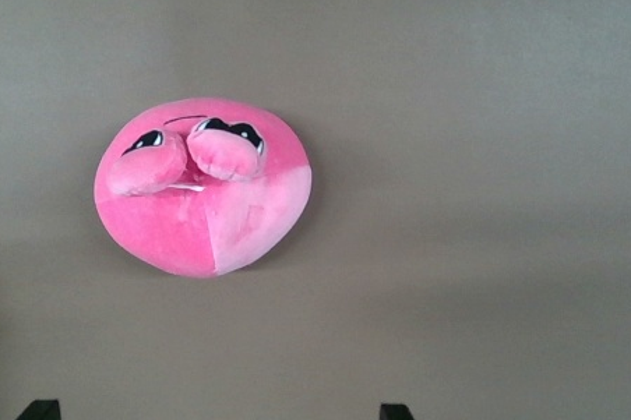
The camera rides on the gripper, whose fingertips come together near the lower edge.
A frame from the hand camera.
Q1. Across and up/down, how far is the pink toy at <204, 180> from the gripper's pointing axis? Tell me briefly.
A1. You'd move 2.9 cm to the left and 6.2 cm up.

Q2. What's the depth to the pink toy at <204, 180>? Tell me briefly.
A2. Around 40.3 cm.

